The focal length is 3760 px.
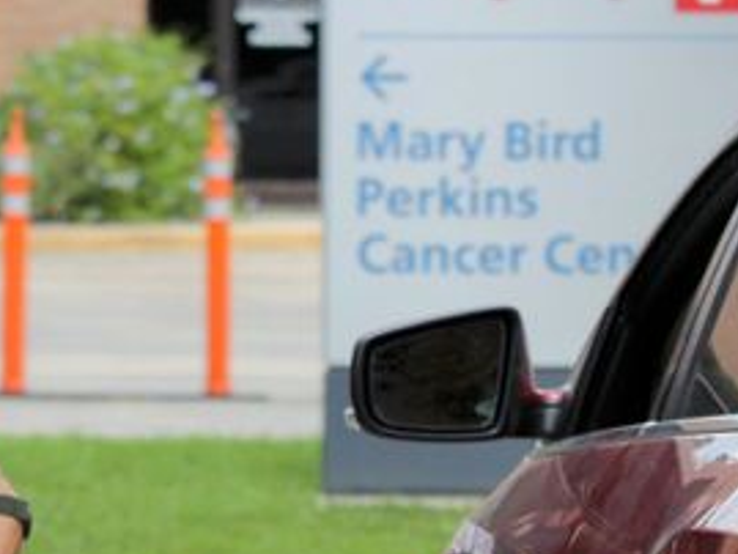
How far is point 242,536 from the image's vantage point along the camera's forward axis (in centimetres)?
1225

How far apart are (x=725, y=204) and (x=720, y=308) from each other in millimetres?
334

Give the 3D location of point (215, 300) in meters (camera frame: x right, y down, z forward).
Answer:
(-0.73, 0.11, 17.99)

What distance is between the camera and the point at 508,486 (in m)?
4.98

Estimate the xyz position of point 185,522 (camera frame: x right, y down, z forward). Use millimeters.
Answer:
(-616, 823, 12586)

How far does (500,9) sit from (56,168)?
18240 mm

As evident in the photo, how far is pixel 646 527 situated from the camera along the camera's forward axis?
384cm

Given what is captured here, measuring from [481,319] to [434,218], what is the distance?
830 cm

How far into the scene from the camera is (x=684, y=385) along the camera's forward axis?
4315 millimetres

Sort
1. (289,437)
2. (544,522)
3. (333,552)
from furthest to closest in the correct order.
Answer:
(289,437), (333,552), (544,522)

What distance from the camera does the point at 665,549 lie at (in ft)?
12.0

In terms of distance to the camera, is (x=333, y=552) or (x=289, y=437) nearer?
(x=333, y=552)

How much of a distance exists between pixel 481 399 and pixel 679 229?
0.39 meters

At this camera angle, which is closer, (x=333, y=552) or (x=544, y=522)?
(x=544, y=522)

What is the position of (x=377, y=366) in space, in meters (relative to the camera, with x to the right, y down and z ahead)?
(0.01, 0.12, 5.01)

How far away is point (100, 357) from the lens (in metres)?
20.3

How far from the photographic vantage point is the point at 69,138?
3103 centimetres

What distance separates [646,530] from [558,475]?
0.78 m

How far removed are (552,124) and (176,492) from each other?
187 cm

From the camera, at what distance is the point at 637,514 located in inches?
154

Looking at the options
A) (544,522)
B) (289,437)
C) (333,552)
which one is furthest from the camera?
(289,437)

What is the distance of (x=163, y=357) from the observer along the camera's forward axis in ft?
67.0

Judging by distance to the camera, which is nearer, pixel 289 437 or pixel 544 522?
pixel 544 522
